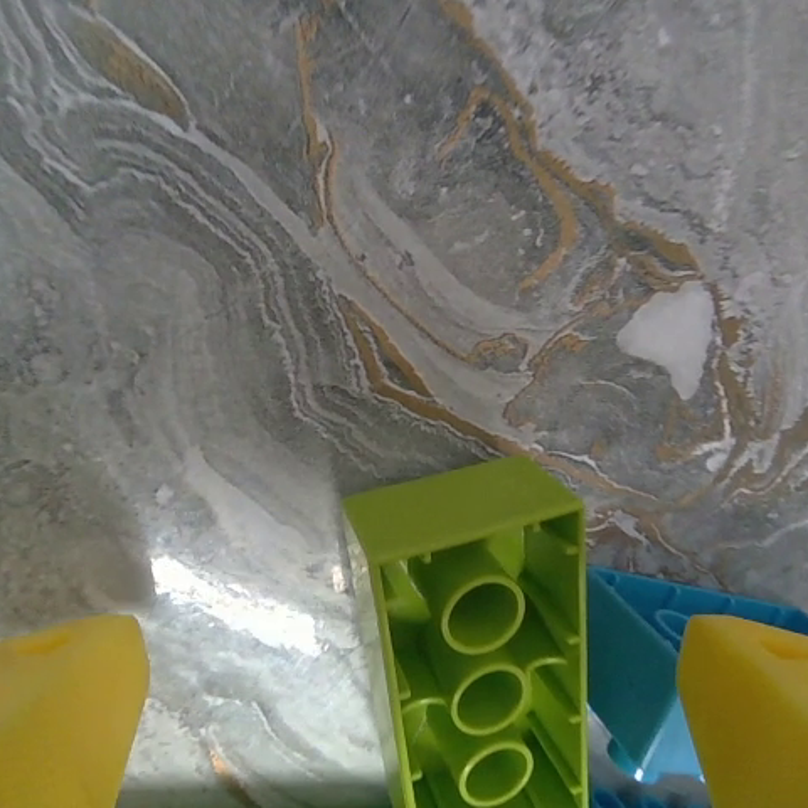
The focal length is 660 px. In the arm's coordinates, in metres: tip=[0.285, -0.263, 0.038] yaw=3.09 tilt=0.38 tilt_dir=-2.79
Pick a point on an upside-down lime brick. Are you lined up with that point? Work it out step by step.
Upside-down lime brick: pixel (478, 640)
Where the gripper would land: (393, 620)
Gap right in the picture ≈ 0.010 m
Gap up in the picture ≈ -0.001 m
Picture right, in the arm's axes = (cos(yaw), sin(yaw)) = (cos(3.09), sin(3.09)) = (-0.999, 0.052)
Picture up, in the arm's axes = (-sin(yaw), cos(yaw)) = (-0.052, -0.999)
Move = gap right × picture right + gap up × picture up = 0.010 × (-0.999, 0.052) + (-0.001) × (-0.052, -0.999) = (-0.010, 0.002) m
Goal = tip + move = (0.285, -0.263) + (-0.010, 0.002) = (0.275, -0.261) m
Distance to move = √((-0.010)² + 0.002²) = 0.010 m
Lined up (within 0.02 m)? 0.010 < 0.02, so yes
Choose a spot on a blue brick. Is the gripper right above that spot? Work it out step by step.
Blue brick: pixel (633, 662)
Where the gripper would land: (393, 620)
Gap right in the picture ≈ 0.039 m
Gap up in the picture ≈ -0.012 m
Picture right, in the arm's axes = (cos(yaw), sin(yaw)) = (cos(3.09), sin(3.09)) = (-0.999, 0.052)
Picture up, in the arm's axes = (-sin(yaw), cos(yaw)) = (-0.052, -0.999)
Move = gap right × picture right + gap up × picture up = 0.039 × (-0.999, 0.052) + (-0.012) × (-0.052, -0.999) = (-0.038, 0.014) m
Goal = tip + move = (0.285, -0.263) + (-0.038, 0.014) = (0.247, -0.249) m
Distance to move = √((-0.038)² + 0.014²) = 0.040 m
Lined up (within 0.02 m)? 0.040 ≥ 0.02, so no
